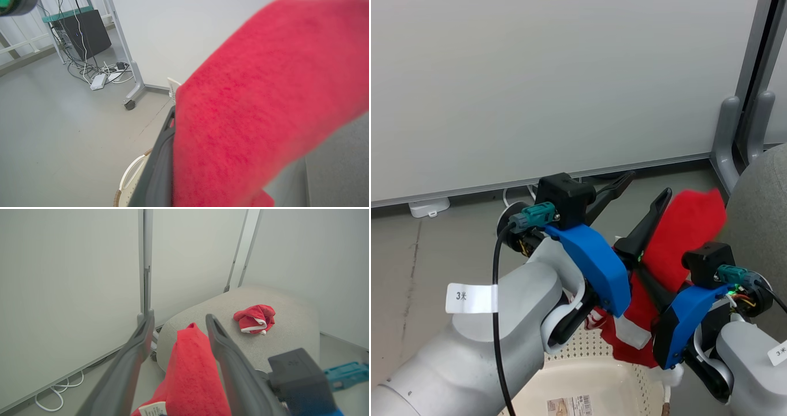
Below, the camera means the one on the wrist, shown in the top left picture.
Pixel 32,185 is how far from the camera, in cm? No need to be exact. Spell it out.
fifty-seven centimetres
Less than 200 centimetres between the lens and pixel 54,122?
yes
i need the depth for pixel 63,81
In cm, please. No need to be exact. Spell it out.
one hundred thirty-one centimetres
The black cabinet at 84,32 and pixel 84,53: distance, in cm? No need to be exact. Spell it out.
twenty-three centimetres
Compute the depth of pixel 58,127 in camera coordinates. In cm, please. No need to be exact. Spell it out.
eighty-four centimetres
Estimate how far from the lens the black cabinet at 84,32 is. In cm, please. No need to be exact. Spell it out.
one hundred fifty-four centimetres
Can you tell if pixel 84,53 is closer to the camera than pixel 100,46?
yes
